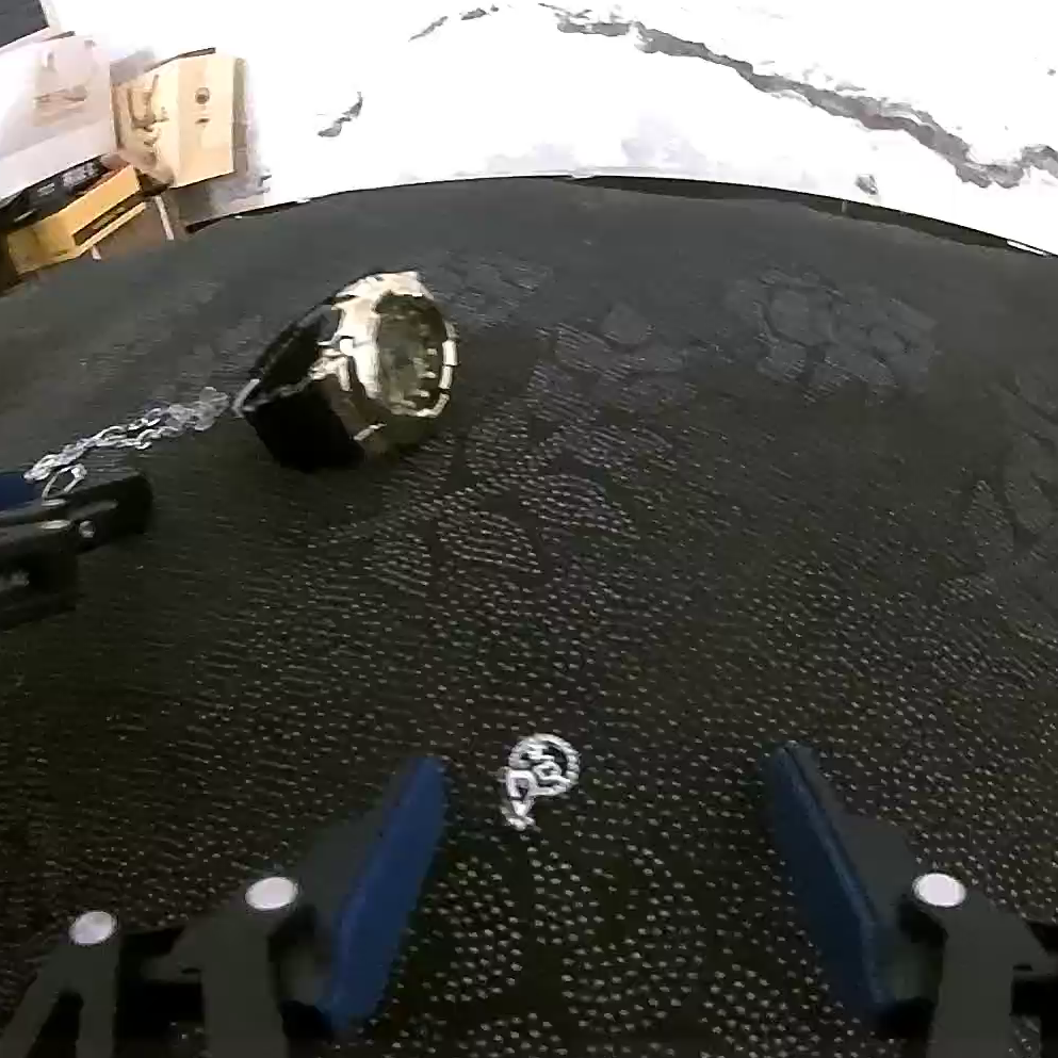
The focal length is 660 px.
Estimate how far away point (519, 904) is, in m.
0.111
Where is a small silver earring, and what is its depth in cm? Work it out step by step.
Position in the image: (541, 775)
Edges: (501, 811), (567, 741)
Size in the image = √((567 - 501)² + (811 - 741)²) = 96 px
Actual size ≈ 1.9 cm
Depth = focal length × actual size / size in the image = 660 × 1.9 / 96 = 13.1 cm
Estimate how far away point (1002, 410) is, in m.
0.202
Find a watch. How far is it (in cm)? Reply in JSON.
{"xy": [371, 380], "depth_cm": 15.6}
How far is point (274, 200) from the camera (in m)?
1.297
